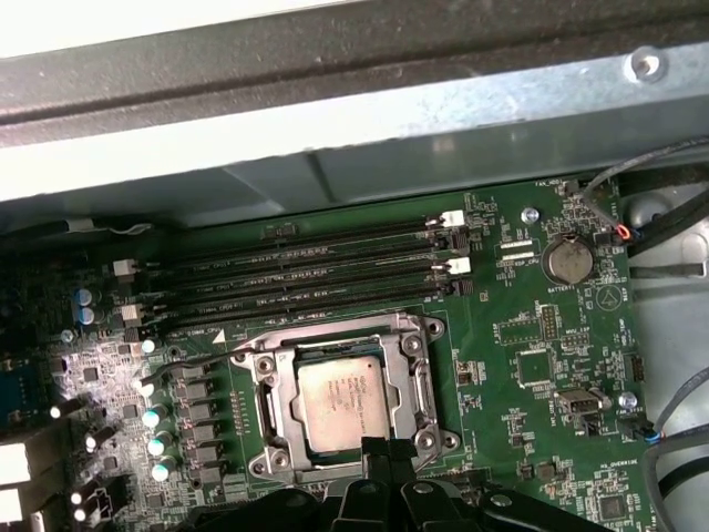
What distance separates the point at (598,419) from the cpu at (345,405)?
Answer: 12.3 cm
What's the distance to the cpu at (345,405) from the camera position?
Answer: 20.3 cm
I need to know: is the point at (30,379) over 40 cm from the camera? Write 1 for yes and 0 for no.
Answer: 0
